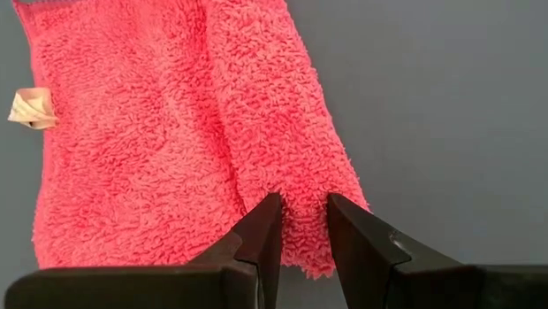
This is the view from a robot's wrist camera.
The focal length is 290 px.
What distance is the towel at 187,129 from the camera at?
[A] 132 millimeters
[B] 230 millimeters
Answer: A
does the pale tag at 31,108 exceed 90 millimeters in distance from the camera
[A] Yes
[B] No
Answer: A
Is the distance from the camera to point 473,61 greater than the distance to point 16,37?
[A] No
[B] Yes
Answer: A
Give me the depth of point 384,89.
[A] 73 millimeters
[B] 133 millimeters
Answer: B
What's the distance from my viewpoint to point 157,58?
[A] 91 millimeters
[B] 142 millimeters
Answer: B
